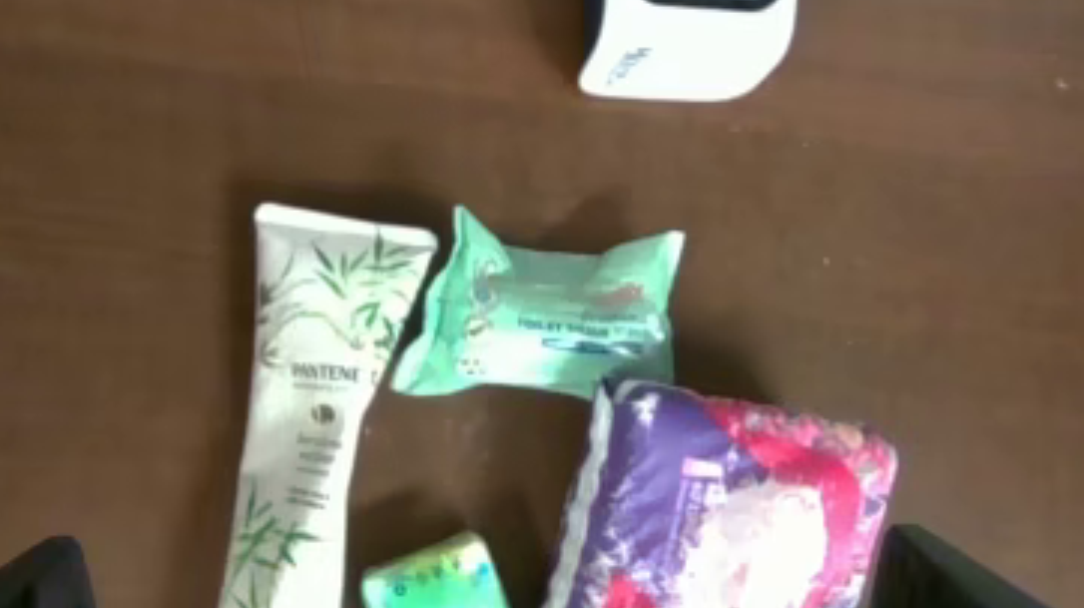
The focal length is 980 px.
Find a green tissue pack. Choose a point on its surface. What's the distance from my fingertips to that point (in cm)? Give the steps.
Where the fingertips would meet: pixel (480, 586), depth ≈ 9.5 cm
Green tissue pack: pixel (543, 318), depth ≈ 40.8 cm
Ahead = object depth − fingertip depth = 40.8 − 9.5 = 31.3 cm
Right of the fingertips ≈ 2.3 cm
Down from the fingertips ≈ -0.2 cm
Total distance = √(ahead² + right² + down²) = √(31.3² + 2.3² + (-0.2)²) = 31.4 cm
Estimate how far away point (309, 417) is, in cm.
39.1
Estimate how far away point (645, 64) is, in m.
0.441
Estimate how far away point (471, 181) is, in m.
0.457
